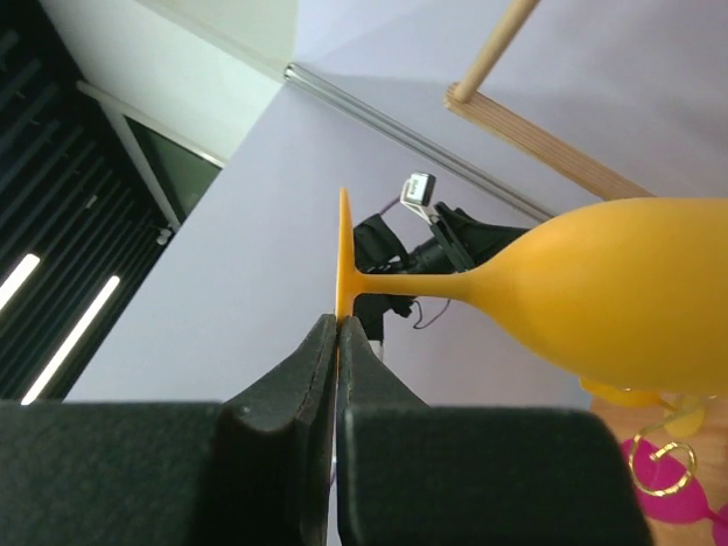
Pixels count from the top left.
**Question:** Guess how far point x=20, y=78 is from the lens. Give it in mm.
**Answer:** 1689 millimeters

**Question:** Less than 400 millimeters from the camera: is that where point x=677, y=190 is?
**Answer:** No

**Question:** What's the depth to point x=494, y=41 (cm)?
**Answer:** 57.7 centimeters

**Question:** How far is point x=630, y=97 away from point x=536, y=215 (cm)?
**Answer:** 38.8 centimeters

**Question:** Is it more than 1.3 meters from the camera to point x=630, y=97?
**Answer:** No

